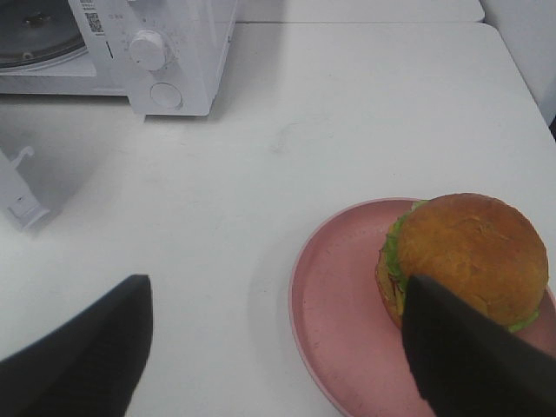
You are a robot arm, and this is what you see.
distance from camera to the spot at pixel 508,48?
63.0 centimeters

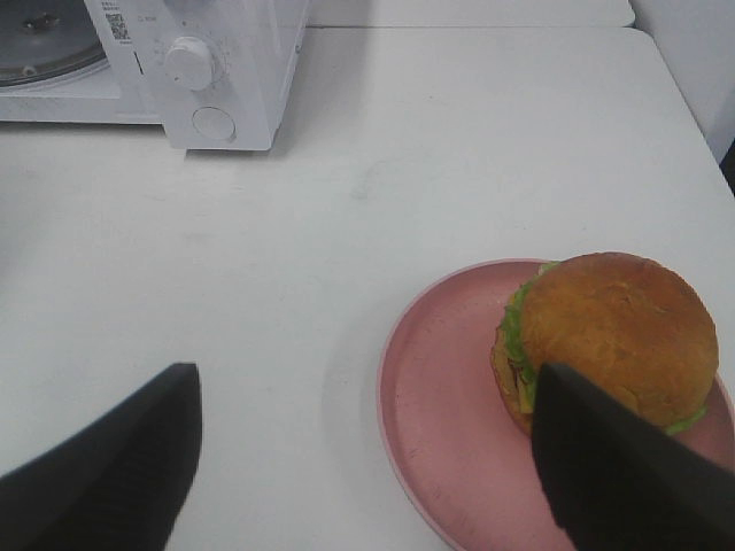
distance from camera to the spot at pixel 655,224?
47.8 centimeters

